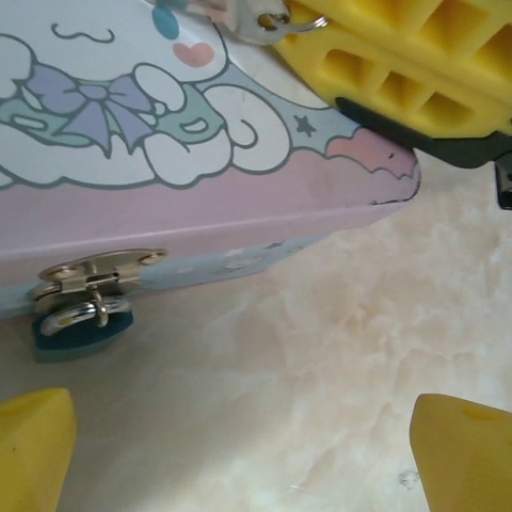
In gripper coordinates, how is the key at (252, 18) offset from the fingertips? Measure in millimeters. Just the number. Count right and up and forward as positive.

(1, 79, 28)

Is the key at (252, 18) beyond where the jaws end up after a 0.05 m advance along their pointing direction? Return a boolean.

false

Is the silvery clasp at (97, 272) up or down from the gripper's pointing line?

up

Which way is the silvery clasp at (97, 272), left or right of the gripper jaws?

left

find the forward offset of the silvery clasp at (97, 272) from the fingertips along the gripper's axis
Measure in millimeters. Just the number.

5

